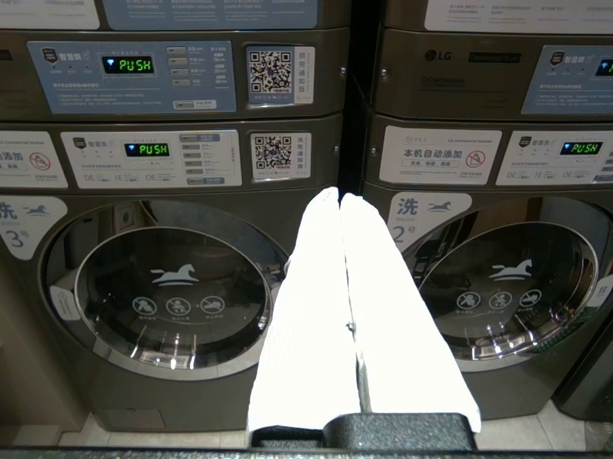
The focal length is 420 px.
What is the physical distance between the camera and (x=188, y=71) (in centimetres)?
60.8

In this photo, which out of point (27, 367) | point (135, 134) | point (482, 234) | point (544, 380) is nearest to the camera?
point (135, 134)

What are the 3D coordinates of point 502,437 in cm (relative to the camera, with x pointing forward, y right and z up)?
(128.8, 60.5, -64.2)

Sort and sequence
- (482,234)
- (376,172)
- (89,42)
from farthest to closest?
(482,234) → (376,172) → (89,42)

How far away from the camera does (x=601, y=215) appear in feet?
2.72

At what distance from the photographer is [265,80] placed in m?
0.63

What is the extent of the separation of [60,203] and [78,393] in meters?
0.75

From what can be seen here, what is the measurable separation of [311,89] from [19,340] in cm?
91.1

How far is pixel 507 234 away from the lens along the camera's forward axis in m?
0.86

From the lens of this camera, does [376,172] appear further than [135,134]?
Yes

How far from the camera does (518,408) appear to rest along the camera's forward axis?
1.29 metres

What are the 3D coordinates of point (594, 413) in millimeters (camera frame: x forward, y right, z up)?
(1307, 898, -576)

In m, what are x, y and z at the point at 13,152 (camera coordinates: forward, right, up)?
(0.676, -0.480, 0.127)

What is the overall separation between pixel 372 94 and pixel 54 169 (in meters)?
0.55

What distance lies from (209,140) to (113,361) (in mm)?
674

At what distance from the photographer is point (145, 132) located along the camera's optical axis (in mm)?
660

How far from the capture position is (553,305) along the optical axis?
3.346 ft

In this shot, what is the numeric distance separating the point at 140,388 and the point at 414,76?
100.8 cm

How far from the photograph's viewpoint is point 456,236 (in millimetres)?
841

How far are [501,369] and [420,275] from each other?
0.45m

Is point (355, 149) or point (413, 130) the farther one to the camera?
point (355, 149)

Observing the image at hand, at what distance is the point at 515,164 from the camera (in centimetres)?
73.5

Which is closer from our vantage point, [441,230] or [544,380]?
[441,230]
